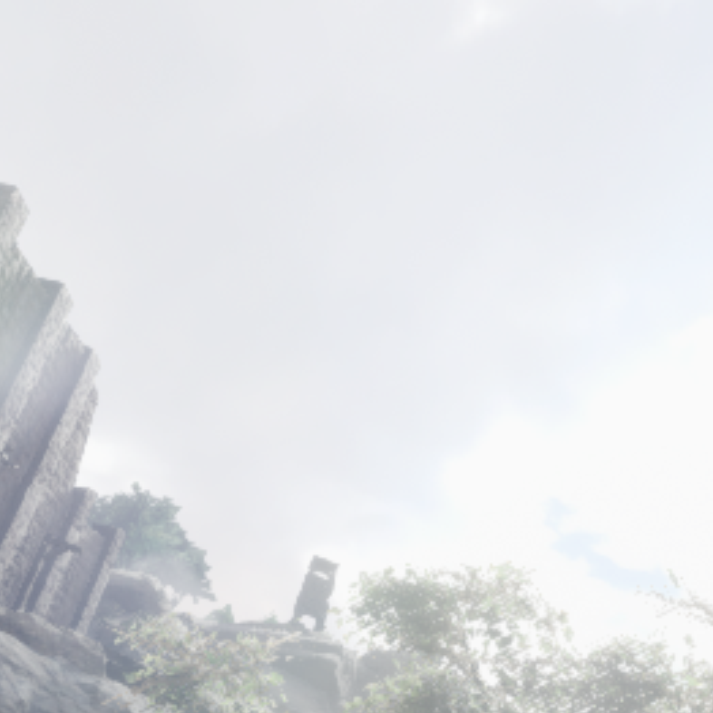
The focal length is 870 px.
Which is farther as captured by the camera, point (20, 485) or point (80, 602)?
point (80, 602)

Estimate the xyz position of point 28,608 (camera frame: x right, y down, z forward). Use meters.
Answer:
(-13.54, 10.44, 33.54)

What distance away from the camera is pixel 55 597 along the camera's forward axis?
36179 millimetres

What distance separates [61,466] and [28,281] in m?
8.99

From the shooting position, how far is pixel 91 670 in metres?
19.5

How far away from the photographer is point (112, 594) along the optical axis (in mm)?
49334

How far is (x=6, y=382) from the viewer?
28653 millimetres

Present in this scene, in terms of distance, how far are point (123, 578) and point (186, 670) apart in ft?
141

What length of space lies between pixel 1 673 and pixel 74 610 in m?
23.5

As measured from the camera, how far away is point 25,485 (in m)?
31.2

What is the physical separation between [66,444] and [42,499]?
2.53 meters

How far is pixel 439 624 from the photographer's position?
29.6 feet

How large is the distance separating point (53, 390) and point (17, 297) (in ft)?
16.6

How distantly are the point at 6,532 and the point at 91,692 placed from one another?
1399 centimetres

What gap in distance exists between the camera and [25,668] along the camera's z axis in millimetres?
17191

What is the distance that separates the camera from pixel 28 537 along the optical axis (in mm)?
32652

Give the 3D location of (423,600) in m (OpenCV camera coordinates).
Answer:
(0.59, 2.50, 9.16)

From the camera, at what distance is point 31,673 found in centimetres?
1721

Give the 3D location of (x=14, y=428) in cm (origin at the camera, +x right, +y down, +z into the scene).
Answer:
(-1257, 267, 2997)
